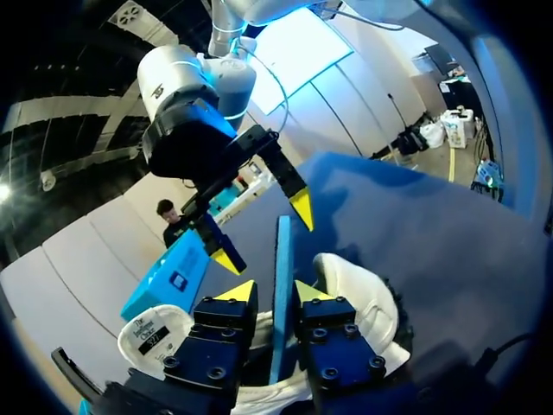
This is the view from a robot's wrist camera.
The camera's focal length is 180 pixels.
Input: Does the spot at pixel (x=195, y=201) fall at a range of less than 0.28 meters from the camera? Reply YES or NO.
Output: YES
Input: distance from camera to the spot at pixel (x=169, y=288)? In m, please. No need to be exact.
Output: 0.42 meters
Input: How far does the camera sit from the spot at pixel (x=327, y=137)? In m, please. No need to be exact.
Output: 1.94 meters
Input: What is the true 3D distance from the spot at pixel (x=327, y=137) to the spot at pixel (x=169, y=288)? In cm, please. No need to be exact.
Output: 208 centimeters
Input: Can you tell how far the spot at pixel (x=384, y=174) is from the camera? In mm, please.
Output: 343 millimeters
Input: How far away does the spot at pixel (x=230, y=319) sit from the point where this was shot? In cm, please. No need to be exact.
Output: 7 centimeters
